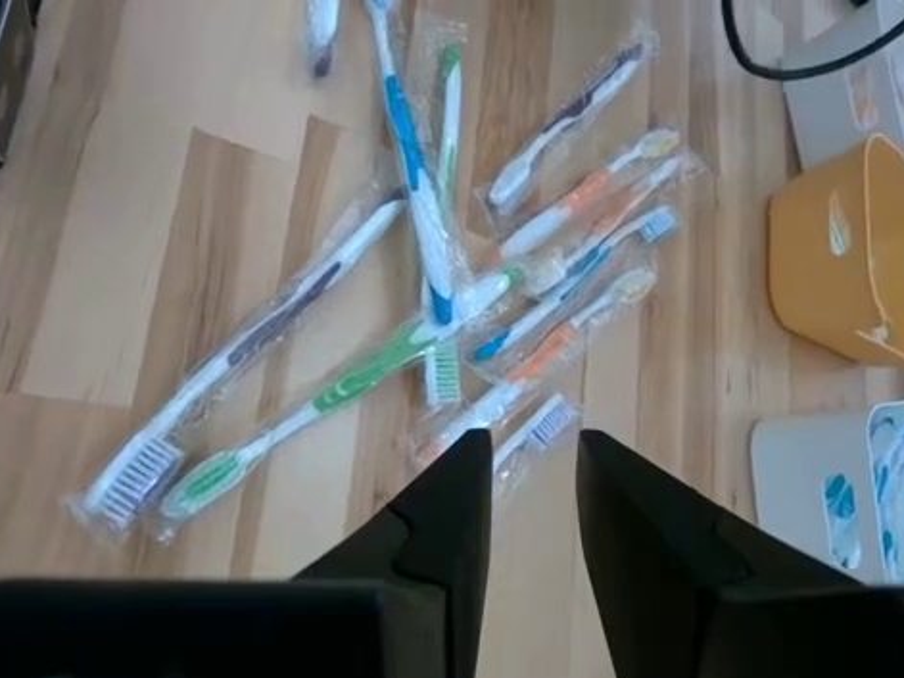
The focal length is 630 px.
With respect to the gripper tips, the lateral displacement of the white bin at (810, 450) is 8.1 inches right.
The forward offset of the white bin at (810, 450) from the gripper's fingertips along the gripper's axis is 10.1 inches.
Seen from the hand camera, aiming at the white toothbrush at (511, 181) calls for a shift up.
Ignoring sideways offset, the white toothbrush at (511, 181) is ahead of the fingertips along the tool axis by 9.3 inches.
